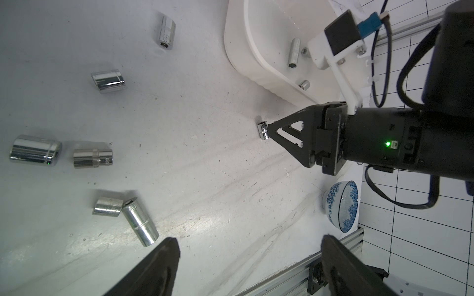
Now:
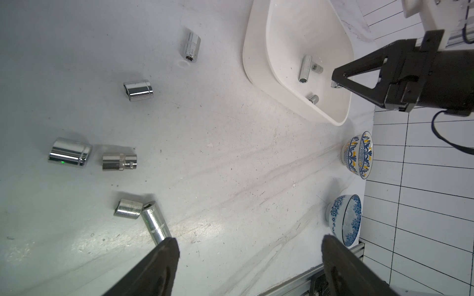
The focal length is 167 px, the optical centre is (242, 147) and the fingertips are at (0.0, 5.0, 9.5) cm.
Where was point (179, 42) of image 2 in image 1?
[152, 28]
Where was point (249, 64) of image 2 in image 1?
[232, 50]
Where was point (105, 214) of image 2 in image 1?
[83, 213]
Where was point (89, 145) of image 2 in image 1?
[57, 142]
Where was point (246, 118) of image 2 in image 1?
[232, 107]
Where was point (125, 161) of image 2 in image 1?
[99, 157]
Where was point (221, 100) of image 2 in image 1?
[204, 89]
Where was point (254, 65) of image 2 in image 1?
[237, 51]
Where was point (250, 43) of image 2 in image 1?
[231, 28]
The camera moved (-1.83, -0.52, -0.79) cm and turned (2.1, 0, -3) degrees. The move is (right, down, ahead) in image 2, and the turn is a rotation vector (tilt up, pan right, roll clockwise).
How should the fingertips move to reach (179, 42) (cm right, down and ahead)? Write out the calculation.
Match in image 1: (152, 28)
Lens distortion: small
With the camera's turn undone = (152, 28) rotated by (-2.1, 0, 3) degrees = (160, 33)
Parallax in x = 160 - 179 = -19 px
Pixels from centre = 160 - 242 = -82 px
Depth = (focal length × move right - pixels from centre × move ahead) / parallax = (167 × (-1.83) - (-82) × (-0.79)) / (-19) = (-305.61 - 64.78) / (-19) = -370.39 / (-19) = 19.5 cm
Right of the camera ≈ -7.4 cm
Down from the camera ≈ -11.6 cm
From the fingertips = (right, down, depth) - fingertips = (-7.4, -11.6, 19.5) - (0.0, 5.0, 9.5) = (-7.4, -16.6, 10.0) cm
Between the fingers? no
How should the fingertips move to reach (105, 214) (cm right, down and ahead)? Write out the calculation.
Match in image 1: (83, 213)
Lens distortion: small
With the camera's turn undone = (83, 213) rotated by (-2.1, 0, 3) degrees = (77, 212)
Parallax in x = 77 - 105 = -28 px
Pixels from centre = 77 - 242 = -165 px
Depth = (focal length × move right - pixels from centre × move ahead) / parallax = (167 × (-1.83) - (-165) × (-0.79)) / (-28) = (-305.61 - 130.35) / (-28) = -435.96 / (-28) = 15.6 cm
Right of the camera ≈ -12.9 cm
Down from the camera ≈ 5.9 cm
From the fingertips = (right, down, depth) - fingertips = (-12.9, 5.9, 15.6) - (0.0, 5.0, 9.5) = (-12.9, 0.9, 6.1) cm
Between the fingers? no
